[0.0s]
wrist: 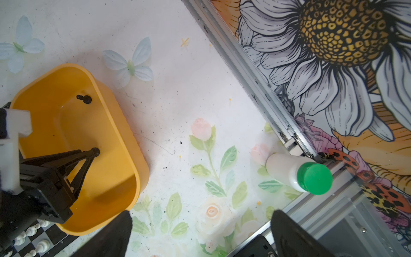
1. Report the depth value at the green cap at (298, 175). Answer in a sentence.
It's roughly 20.6 centimeters from the lens.
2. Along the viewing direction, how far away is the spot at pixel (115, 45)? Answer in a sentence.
The camera is 30.6 centimeters from the spot at pixel (115, 45).
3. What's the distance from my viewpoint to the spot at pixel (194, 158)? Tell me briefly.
30.1 centimeters.
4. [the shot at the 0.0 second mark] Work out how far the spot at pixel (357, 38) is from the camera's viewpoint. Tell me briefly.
16.7 centimeters from the camera.
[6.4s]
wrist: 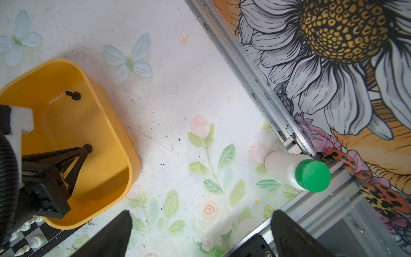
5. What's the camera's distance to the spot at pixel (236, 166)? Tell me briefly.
29.8 centimeters.
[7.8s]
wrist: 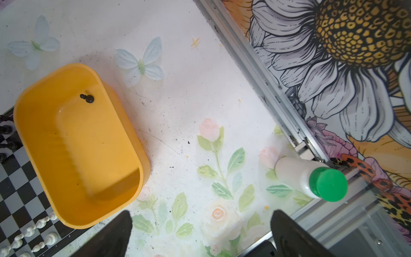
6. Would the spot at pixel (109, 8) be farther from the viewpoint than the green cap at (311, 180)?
yep
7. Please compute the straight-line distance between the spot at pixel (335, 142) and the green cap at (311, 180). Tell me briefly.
About 16.6 centimeters apart.
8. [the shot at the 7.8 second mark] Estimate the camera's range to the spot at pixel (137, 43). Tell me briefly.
Approximately 31.0 centimeters.
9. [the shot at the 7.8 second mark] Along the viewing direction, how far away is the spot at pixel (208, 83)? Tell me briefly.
Approximately 30.2 centimeters.
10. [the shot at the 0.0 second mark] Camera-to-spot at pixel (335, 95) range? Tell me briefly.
22.9 centimeters.
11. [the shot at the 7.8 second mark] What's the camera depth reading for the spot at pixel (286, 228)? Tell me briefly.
Approximately 7.6 centimeters.
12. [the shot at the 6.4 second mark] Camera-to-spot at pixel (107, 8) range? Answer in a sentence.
It's roughly 30.6 centimeters from the lens.
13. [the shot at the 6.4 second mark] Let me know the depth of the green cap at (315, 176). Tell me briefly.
Looks like 19.1 centimeters.
